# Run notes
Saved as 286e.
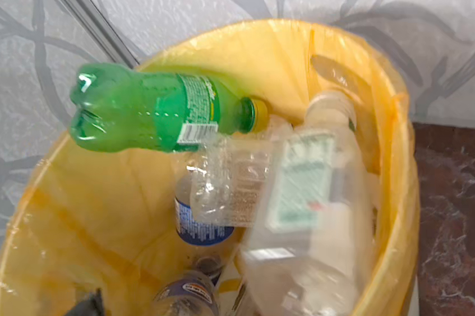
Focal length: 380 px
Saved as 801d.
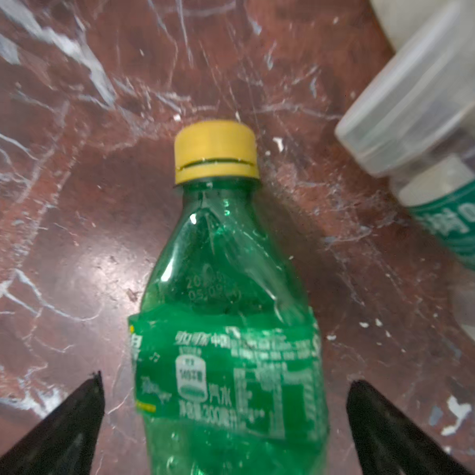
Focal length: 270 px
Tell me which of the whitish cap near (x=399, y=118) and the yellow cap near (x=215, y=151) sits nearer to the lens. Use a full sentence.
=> In the depth comparison of the whitish cap near (x=399, y=118) and the yellow cap near (x=215, y=151), the closer one is the whitish cap.
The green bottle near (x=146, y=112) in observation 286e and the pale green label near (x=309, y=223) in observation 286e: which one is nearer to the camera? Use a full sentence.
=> Measured from the camera, the closer of the green bottle near (x=146, y=112) in observation 286e and the pale green label near (x=309, y=223) in observation 286e is the pale green label.
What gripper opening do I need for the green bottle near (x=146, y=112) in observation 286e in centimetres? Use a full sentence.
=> The green bottle near (x=146, y=112) in observation 286e is approximately 5.9cm in width.
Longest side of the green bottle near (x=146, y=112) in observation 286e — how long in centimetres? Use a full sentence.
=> Along its longest axis, the green bottle near (x=146, y=112) in observation 286e measures 15.8cm.
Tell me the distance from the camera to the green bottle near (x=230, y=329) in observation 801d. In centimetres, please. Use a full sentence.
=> The image puts the green bottle near (x=230, y=329) in observation 801d at a depth of 7.9cm.
